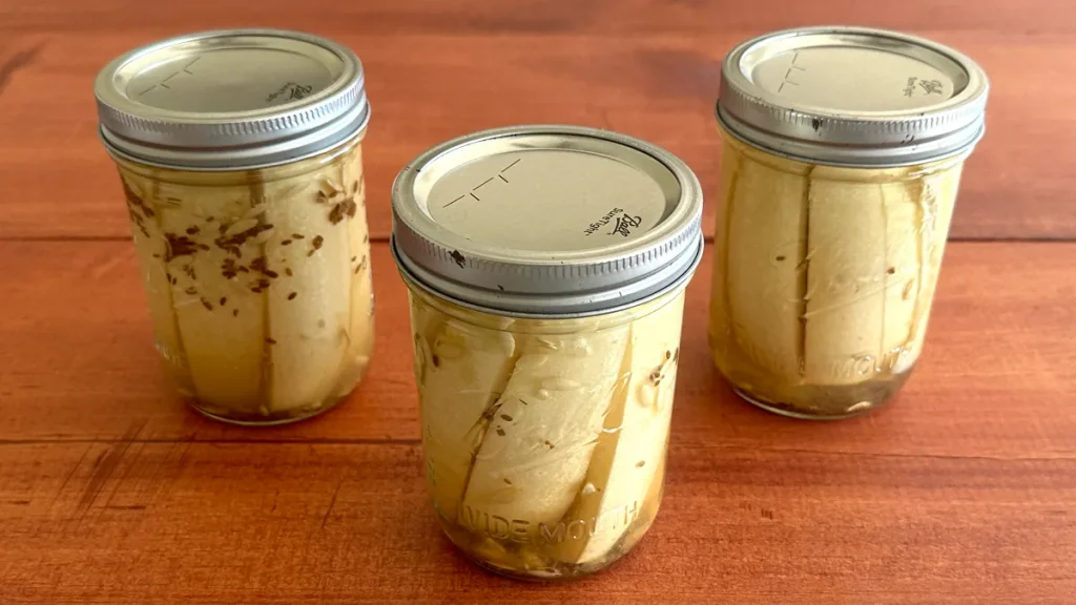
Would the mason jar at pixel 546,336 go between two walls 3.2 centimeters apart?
No

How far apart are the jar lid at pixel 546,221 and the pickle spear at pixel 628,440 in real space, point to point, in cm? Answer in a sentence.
The pickle spear at pixel 628,440 lies at a distance from the jar lid at pixel 546,221 of about 7.3 centimeters.

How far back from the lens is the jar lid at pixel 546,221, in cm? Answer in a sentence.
Seen from the camera, the jar lid at pixel 546,221 lies at a depth of 47.3 centimeters.

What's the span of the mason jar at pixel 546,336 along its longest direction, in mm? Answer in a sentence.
The span of the mason jar at pixel 546,336 along its longest direction is 135 millimeters.

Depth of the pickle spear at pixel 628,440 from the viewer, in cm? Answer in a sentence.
The distance from the camera to the pickle spear at pixel 628,440 is 48.7 centimeters.

